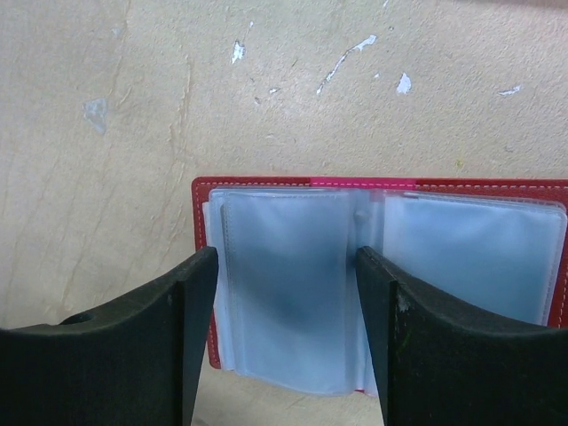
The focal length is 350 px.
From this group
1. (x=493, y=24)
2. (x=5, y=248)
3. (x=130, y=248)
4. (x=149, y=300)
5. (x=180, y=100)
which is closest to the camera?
(x=149, y=300)

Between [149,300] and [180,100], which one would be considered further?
[180,100]

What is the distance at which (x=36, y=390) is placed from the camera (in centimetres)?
4.9

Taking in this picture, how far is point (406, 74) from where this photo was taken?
132mm

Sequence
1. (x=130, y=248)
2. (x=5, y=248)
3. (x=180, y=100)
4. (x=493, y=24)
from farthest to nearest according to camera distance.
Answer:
(x=5, y=248), (x=130, y=248), (x=180, y=100), (x=493, y=24)

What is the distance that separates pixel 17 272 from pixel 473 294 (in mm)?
270

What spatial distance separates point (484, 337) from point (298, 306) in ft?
0.363

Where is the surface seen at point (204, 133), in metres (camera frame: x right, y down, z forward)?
(-0.040, -0.039, 0.163)

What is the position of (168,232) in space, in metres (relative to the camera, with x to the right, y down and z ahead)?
(-0.064, 0.008, 0.183)

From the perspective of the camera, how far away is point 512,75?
0.122 metres

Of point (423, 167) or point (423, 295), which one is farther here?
point (423, 167)

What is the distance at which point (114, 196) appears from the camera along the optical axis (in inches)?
7.42

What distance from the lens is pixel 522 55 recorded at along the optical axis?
0.392 ft

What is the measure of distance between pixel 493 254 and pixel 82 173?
0.204m

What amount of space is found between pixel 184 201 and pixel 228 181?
2.8cm

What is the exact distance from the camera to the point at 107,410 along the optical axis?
6.6cm

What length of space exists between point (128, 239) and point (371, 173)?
0.447 feet

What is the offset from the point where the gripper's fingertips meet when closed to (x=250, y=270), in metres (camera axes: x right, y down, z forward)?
(-0.017, 0.008, 0.012)

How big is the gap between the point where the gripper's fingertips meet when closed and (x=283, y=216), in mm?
16

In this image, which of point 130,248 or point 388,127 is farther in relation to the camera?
point 130,248

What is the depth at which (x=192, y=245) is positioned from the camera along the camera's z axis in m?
0.181

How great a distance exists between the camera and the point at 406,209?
0.139m

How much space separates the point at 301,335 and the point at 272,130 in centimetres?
9.4

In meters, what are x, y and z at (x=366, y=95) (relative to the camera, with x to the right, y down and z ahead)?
(0.031, -0.049, 0.138)

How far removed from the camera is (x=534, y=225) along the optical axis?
12.5 centimetres

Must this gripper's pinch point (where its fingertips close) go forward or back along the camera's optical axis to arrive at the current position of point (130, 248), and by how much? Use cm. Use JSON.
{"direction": "forward", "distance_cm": 4.4}

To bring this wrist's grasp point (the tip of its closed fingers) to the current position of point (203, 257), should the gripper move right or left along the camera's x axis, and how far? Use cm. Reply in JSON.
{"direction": "left", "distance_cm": 3.1}
